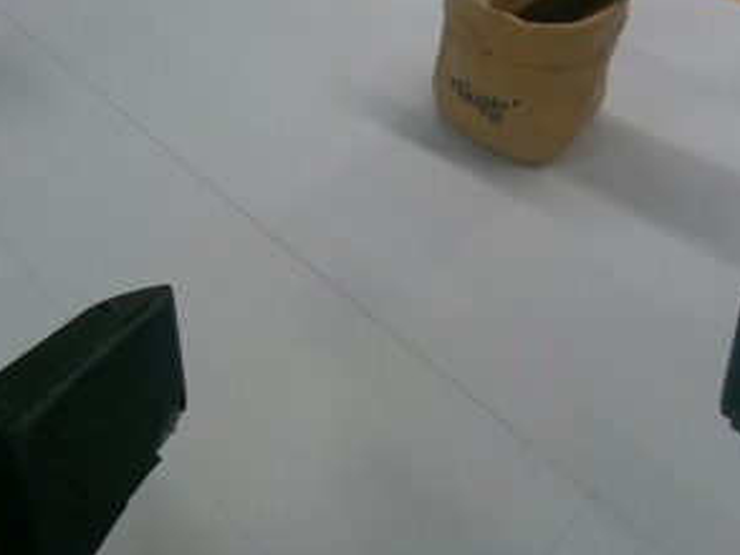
[INFO] pouch visible: Y.
[INFO] camera range to point x=233, y=490: 20.5 centimeters.
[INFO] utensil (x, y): Not in view.
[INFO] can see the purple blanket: N.
